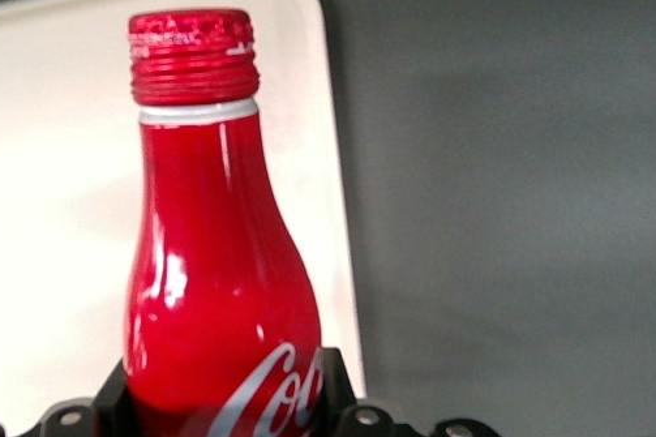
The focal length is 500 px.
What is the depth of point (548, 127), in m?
0.228
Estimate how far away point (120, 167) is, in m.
0.278
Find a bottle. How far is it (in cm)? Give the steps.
Pixel: (222, 354)
Opposite edges: (134, 260), (300, 260)
Span in pixels = 300 - 134 = 166 px
True span ≈ 3.7 cm
Depth = focal length · true span / span in pixels = 500 · 3.7 / 166 = 11.1 cm
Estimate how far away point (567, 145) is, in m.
0.227
